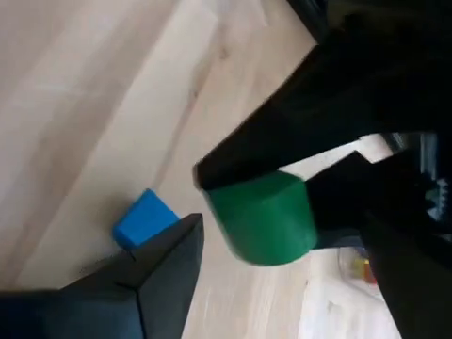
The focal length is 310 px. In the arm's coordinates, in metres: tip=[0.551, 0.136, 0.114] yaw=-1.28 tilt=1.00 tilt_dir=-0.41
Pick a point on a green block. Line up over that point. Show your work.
Green block: at (263, 218)
Spot straight below the gripper: (281, 222)
Error right in the picture ≈ -0.015 m
Error up in the picture ≈ -0.002 m
Picture right, in the arm's axes = (cos(yaw), sin(yaw)) = (cos(-1.28), sin(-1.28)) = (0.287, -0.958)
Picture up, in the arm's axes = (-sin(yaw), cos(yaw)) = (0.958, 0.287)
Move = error right * picture right + error up * picture up = -0.015 * (0.287, -0.958) + (-0.002) * (0.958, 0.287) = (-0.006, 0.014) m
Goal = tip + move = (0.551, 0.136) + (-0.006, 0.014) = (0.545, 0.150) m
Distance to move = sqrt((-0.006)^2 + 0.014^2) = 0.015 m
Lined up to begin with (within 0.02 m)? 0.015 < 0.02, so yes
